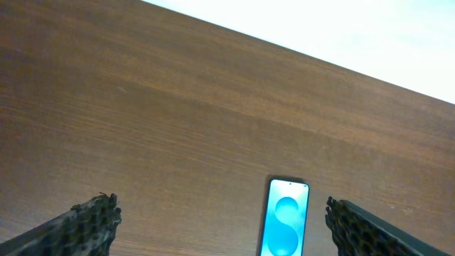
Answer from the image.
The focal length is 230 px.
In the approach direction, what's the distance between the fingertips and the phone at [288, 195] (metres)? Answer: 0.245
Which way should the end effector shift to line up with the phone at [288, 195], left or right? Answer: right
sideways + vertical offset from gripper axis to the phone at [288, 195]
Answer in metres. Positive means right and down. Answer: 0.107, 0.214
